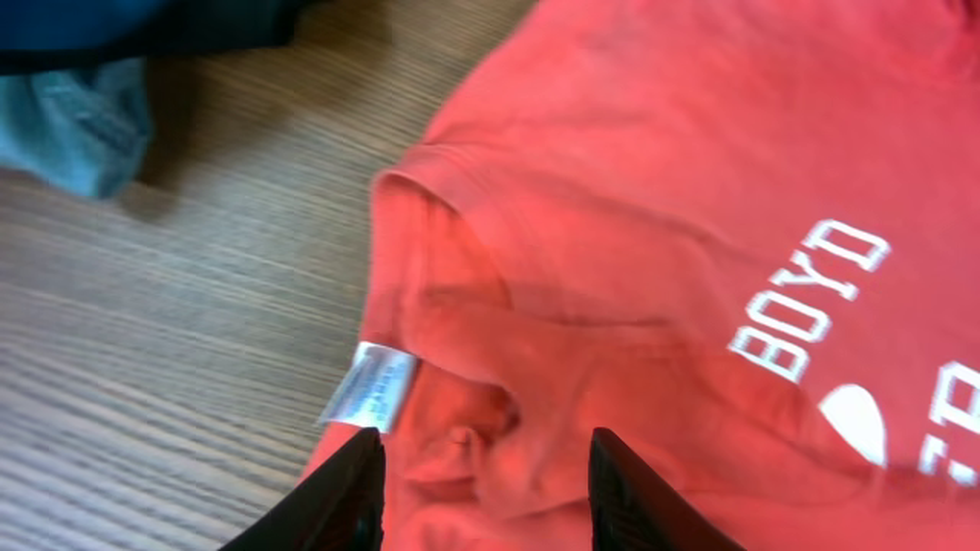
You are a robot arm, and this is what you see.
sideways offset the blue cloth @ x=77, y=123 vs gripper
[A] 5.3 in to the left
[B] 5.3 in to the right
A
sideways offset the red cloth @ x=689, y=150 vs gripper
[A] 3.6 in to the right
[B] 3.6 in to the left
A
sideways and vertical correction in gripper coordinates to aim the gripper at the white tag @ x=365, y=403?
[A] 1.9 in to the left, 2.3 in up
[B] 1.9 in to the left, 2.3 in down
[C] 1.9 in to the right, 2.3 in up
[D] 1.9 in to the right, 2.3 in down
B
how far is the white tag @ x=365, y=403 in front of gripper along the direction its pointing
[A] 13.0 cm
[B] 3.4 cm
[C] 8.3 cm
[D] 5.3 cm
C
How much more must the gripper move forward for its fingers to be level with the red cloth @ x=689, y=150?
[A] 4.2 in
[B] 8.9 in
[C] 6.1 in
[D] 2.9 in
C
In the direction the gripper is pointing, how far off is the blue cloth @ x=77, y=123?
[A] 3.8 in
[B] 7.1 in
A
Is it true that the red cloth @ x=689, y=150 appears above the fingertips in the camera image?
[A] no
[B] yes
B
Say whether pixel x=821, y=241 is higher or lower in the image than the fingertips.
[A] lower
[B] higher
B
